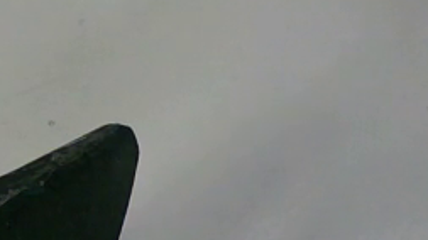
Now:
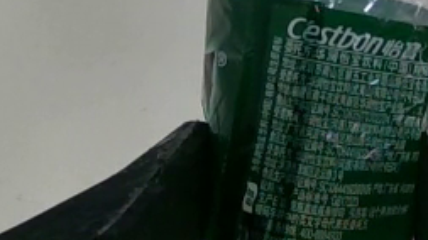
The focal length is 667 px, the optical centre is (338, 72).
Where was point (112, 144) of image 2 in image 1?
[174, 12]
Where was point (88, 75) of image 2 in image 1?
out of view
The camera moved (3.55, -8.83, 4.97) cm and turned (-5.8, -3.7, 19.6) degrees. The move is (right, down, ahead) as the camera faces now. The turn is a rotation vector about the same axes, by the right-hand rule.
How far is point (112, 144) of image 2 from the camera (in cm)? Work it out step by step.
Same point in image 1: (174, 12)
Lens distortion: small
Without the rotation = (174, 12) rotated by (5.8, 3.7, -19.6) degrees = (195, -3)
Parallax in y = -3 − 144 = -147 px
Pixels from centre = -3 − 72 = -75 px
Depth = (focal length × move down − pixels from centre × move ahead) ÷ parallax = (667 × (-8.83) − (-75) × 4.97) ÷ (-147) = (-5889.61 − (-372.75)) ÷ (-147) = -5516.86 ÷ (-147) = 37.5 cm
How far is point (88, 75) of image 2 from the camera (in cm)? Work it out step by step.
Same point in image 1: out of view, so can't triangulate
Depth ≈ 38.1 cm
